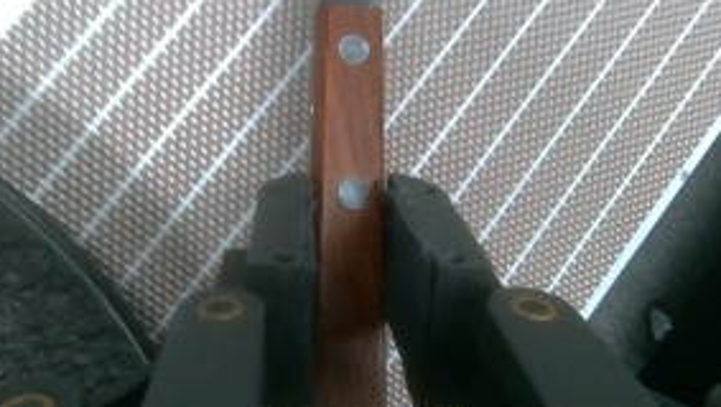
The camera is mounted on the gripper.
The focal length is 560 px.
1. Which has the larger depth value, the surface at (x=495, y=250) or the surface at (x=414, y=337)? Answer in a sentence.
When the surface at (x=495, y=250) and the surface at (x=414, y=337) are compared by camera distance, the farther is the surface at (x=495, y=250).
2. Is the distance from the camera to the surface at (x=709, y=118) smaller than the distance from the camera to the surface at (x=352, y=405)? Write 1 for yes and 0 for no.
0
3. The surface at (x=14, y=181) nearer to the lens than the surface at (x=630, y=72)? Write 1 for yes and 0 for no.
1
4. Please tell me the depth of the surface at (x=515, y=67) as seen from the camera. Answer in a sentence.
The z-distance from the camera to the surface at (x=515, y=67) is 143 mm.
